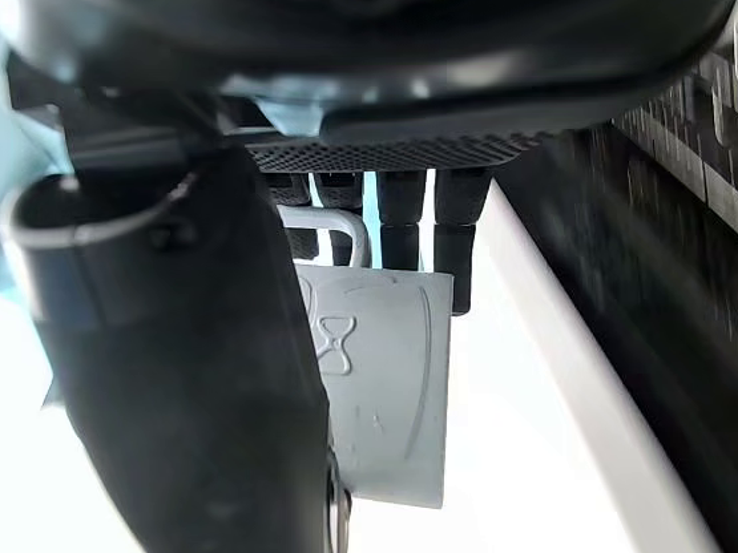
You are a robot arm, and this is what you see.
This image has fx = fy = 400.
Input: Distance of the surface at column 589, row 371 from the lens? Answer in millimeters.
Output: 301 millimeters.
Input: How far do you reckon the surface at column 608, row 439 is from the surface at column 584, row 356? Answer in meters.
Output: 0.063 meters.
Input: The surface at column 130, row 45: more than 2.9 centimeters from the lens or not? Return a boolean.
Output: True
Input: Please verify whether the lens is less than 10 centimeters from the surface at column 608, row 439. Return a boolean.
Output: False
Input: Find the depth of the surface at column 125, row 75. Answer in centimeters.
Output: 4.5 centimeters.
